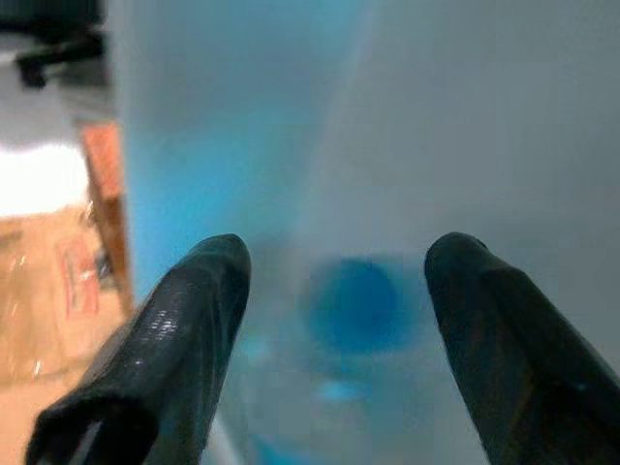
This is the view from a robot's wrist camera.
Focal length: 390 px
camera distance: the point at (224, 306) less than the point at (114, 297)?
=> yes
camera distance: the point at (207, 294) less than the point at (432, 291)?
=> yes
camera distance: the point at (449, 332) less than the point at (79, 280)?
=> yes
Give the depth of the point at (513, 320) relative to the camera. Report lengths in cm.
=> Approximately 6.4 cm.
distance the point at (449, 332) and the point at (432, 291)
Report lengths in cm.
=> About 1.3 cm, straight-line.
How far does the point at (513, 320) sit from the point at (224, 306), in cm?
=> approx 5.1 cm
